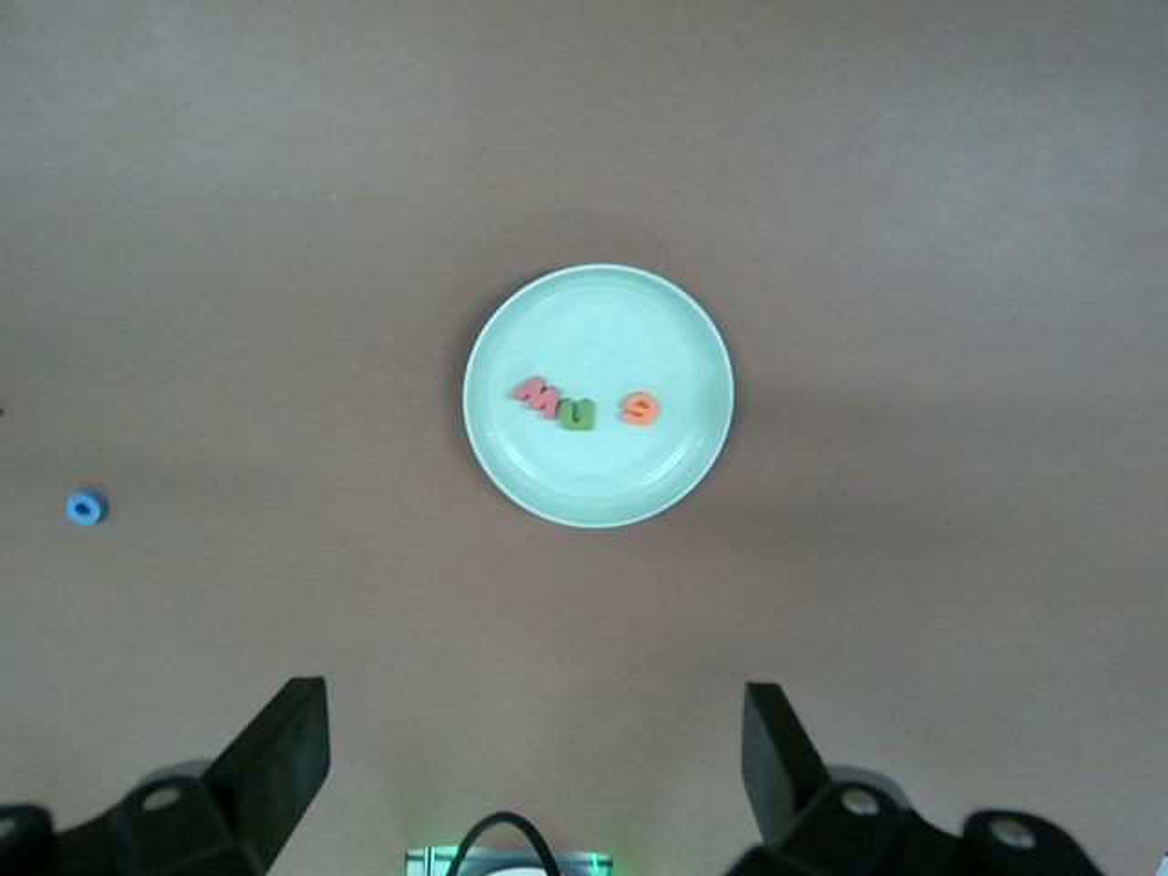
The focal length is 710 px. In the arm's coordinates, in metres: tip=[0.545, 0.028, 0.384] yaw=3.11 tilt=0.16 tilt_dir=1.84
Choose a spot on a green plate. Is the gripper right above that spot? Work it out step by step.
Green plate: pixel (528, 464)
Going straight down, the gripper lands at: (542, 384)
Offset right in the image ≈ -0.013 m
Offset up in the image ≈ -0.062 m
Image right, in the arm's axes = (cos(yaw), sin(yaw)) = (cos(3.11), sin(3.11)) = (-1.000, 0.032)
Image up, in the arm's axes = (-sin(yaw), cos(yaw)) = (-0.032, -1.000)
Move = offset right × image right + offset up × image up = -0.013 × (-1.000, 0.032) + (-0.062) × (-0.032, -1.000) = (0.015, 0.062) m
Goal = tip + move = (0.545, 0.028) + (0.015, 0.062) = (0.560, 0.090) m
Length of the move = √(0.015² + 0.062²) = 0.064 m
Lined up (within 0.02 m)? 0.064 ≥ 0.02, so no
